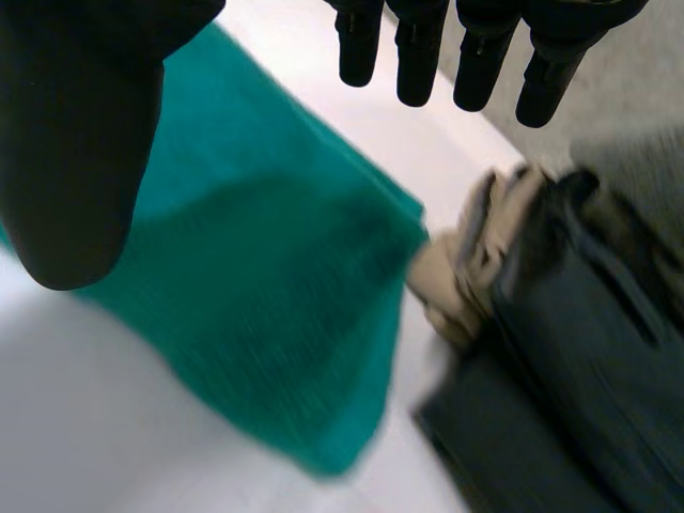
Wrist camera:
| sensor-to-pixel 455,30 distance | 54.1cm |
